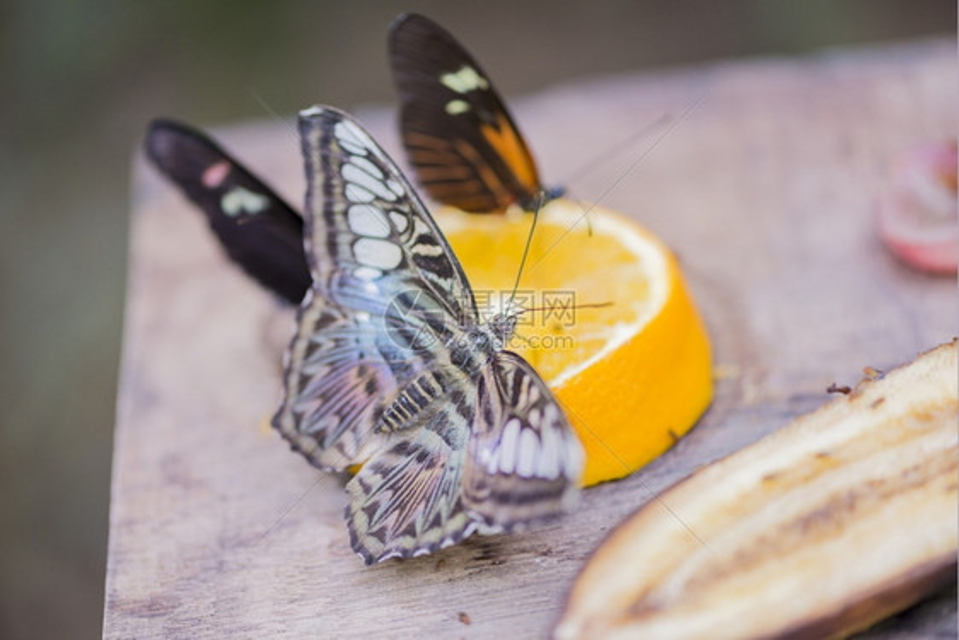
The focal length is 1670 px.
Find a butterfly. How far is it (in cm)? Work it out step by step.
Position in the image: (410, 367)
Edge pixels: (304, 111), (478, 531)
Span in the image = sqrt((478 - 304)^2 + (531 - 111)^2) = 455 px
Actual span: about 7.9 cm
Distance from the camera = focal length * actual span / span in the image = 1670 * 7.9 / 455 = 29.0 cm
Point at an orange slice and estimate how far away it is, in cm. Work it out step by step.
Position in the image: (594, 326)
Edge pixels: (509, 214), (680, 436)
Span in the image = sqrt((680 - 509)^2 + (436 - 214)^2) = 280 px
Actual span: about 5.1 cm
Distance from the camera = focal length * actual span / span in the image = 1670 * 5.1 / 280 = 30.4 cm
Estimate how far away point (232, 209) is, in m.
0.312
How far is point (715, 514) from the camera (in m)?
0.276
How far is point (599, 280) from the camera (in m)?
0.315
